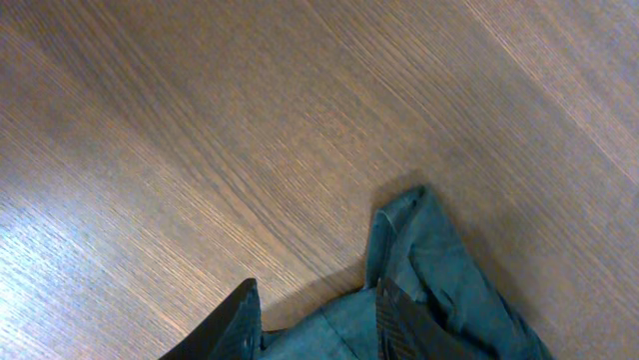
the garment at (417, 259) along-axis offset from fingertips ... 135 mm
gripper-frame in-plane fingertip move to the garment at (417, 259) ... right 79 mm and down 99 mm
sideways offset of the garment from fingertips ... right 79 mm
